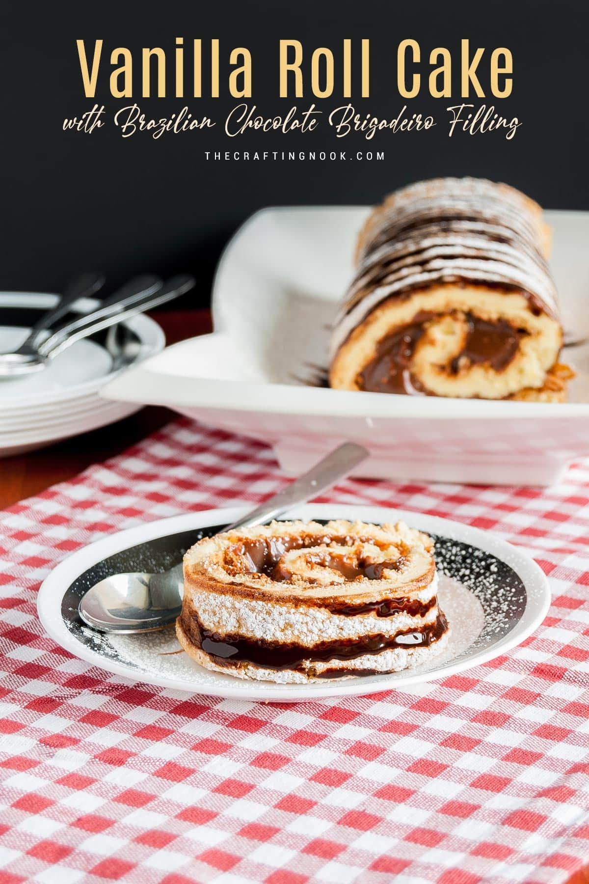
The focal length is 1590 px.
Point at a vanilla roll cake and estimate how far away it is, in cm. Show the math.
Position in the image: (311, 600)
Endpoints: (182, 605), (436, 597)
Apparent size = √((436 - 182)² + (605 - 597)²) = 254 px
Real size ≈ 9.4 cm
Depth = focal length × real size / apparent size = 1590 × 9.4 / 254 = 58.8 cm
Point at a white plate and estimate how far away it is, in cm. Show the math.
Position in the image: (161, 667)
Endpoints: (40, 614), (549, 596)
Apparent size = √((549 - 40)² + (614 - 596)²) = 509 px
Real size ≈ 20.1 cm
Depth = focal length × real size / apparent size = 1590 × 20.1 / 509 = 62.8 cm
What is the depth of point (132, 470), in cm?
86.1
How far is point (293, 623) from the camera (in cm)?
57.7
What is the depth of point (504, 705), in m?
0.60
